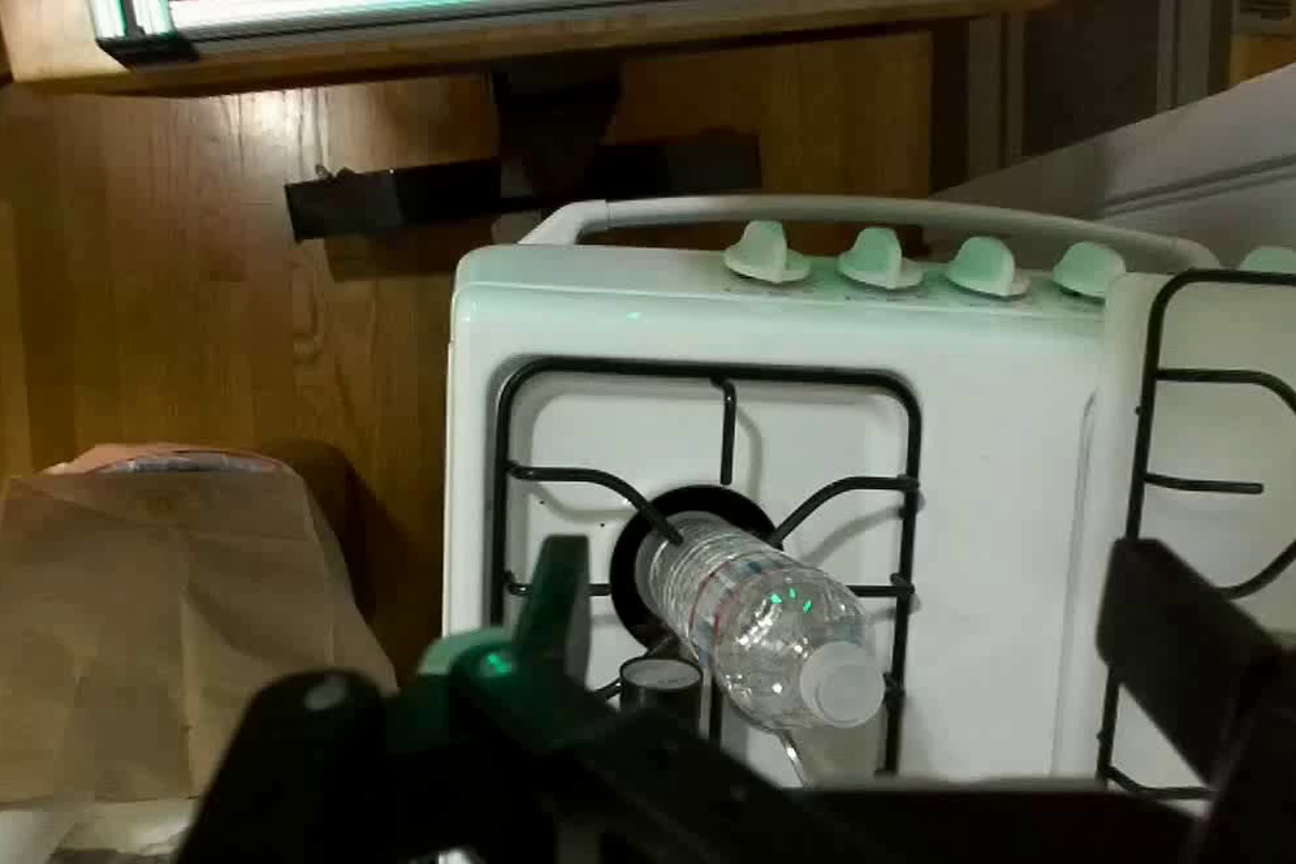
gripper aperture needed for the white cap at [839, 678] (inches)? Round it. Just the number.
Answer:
1
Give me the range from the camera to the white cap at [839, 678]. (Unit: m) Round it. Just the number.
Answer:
0.33
